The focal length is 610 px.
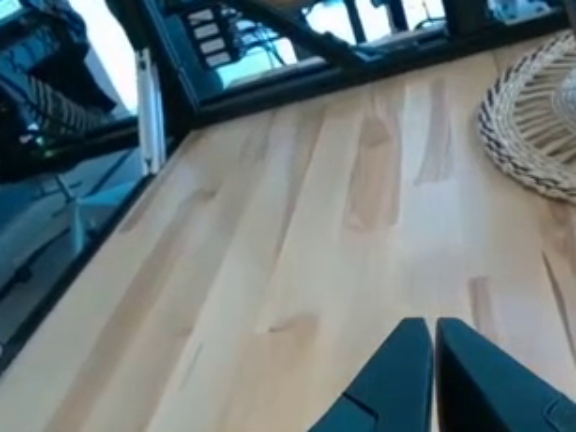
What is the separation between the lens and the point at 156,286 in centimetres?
46.9

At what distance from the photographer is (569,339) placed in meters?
0.27

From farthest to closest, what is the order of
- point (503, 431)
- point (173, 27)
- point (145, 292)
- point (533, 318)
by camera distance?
point (173, 27), point (145, 292), point (533, 318), point (503, 431)

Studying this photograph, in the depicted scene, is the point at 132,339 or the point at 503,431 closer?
the point at 503,431

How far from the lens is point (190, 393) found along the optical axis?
34.4 cm

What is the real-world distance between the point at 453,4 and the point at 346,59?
0.13 m

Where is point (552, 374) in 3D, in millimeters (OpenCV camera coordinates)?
(117, 70, 254)

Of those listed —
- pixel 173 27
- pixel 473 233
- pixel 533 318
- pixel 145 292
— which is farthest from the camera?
pixel 173 27

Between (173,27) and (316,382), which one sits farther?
(173,27)

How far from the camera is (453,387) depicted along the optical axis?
0.08 meters

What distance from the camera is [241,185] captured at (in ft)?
1.91

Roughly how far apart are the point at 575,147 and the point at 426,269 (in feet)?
0.49

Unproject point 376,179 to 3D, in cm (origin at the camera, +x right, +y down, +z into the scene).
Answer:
(7.1, -2.9, 48.8)

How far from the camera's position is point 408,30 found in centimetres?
74.5

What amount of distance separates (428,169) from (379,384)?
41.0 centimetres

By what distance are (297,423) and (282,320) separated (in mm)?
87

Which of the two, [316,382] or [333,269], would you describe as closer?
[316,382]

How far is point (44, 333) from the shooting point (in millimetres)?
466

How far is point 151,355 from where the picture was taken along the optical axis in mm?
391

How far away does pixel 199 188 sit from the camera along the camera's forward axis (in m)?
0.61

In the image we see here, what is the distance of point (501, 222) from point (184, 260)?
0.24 meters

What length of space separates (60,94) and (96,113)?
0.05m

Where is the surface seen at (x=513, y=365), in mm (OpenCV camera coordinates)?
(31, 20, 80)
